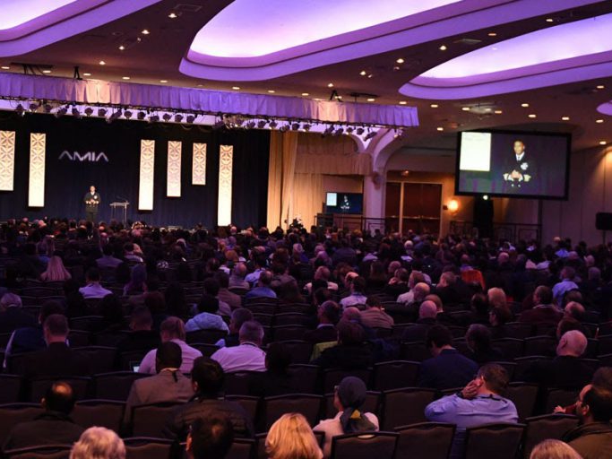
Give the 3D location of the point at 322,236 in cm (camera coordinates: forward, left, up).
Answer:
(1989, -35, -15)

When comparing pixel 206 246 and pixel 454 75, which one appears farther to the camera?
pixel 454 75

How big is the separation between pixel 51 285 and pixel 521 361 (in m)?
5.62

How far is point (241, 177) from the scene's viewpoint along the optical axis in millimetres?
29406

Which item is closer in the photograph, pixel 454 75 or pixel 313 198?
pixel 454 75

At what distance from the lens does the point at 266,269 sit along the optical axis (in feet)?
41.5

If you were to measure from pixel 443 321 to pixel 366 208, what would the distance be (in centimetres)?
1902

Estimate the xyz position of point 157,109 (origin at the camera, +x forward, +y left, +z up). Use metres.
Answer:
(18.57, 3.03, 2.44)

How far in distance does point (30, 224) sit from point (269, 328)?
47.5 ft

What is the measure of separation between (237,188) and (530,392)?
2371 centimetres

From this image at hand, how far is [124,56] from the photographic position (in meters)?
16.1

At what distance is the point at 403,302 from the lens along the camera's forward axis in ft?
33.0

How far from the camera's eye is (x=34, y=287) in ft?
32.3

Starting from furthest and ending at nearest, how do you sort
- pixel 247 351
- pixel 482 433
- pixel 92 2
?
pixel 92 2, pixel 247 351, pixel 482 433

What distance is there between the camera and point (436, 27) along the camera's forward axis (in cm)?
1375

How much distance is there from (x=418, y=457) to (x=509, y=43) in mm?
13856

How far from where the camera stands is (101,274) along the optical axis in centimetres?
1212

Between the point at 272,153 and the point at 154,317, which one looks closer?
the point at 154,317

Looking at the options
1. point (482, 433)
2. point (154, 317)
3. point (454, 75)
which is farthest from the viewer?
point (454, 75)

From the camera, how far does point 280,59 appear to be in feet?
57.0

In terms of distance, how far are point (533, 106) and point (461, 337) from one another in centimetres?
1273

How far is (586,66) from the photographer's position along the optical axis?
54.7 ft

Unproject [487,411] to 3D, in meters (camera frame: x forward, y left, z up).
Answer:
(5.15, -1.01, -1.01)
